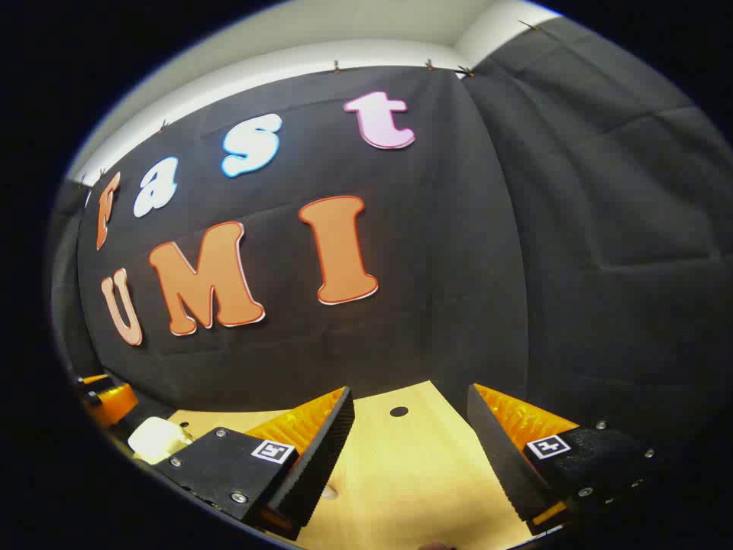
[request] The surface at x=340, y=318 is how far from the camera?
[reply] That's 651 mm.
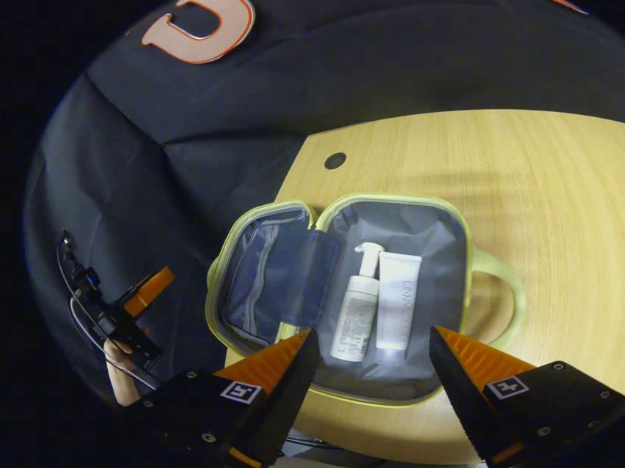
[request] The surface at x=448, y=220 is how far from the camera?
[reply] That's 254 mm.
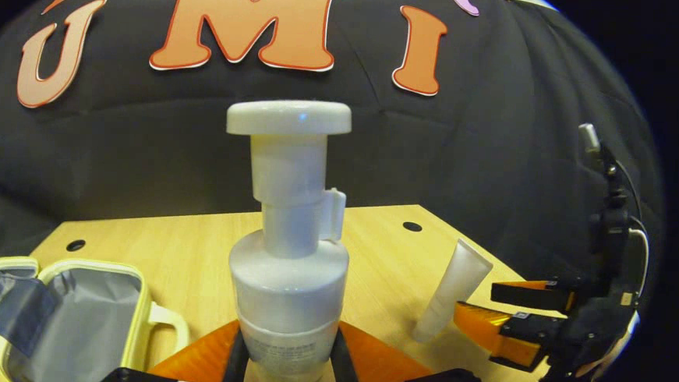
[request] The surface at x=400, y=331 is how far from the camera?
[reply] That's 307 mm.
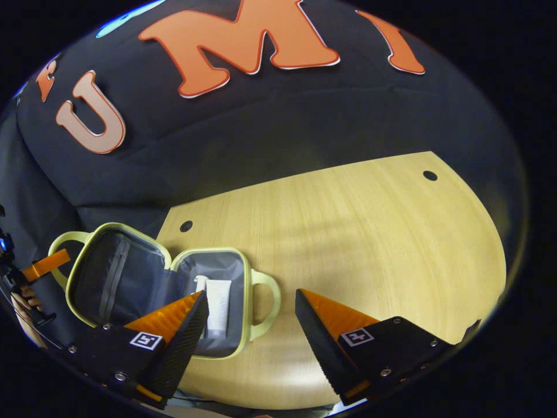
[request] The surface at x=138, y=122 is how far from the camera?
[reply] That's 310 mm.
